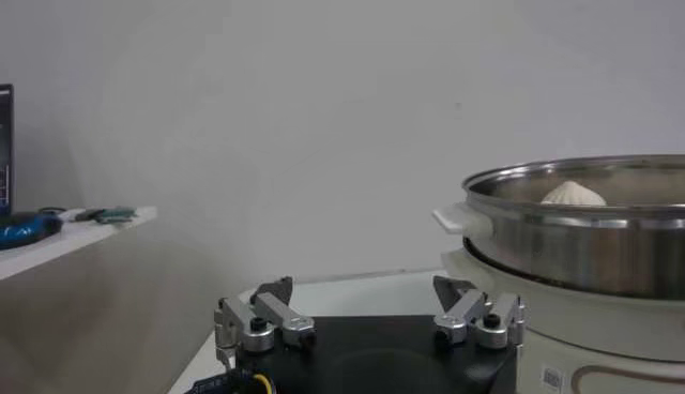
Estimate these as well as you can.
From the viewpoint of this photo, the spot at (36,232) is 42.8 centimetres away.
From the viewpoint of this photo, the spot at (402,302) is 60.7 centimetres away.
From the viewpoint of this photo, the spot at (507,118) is 65.8 centimetres away.
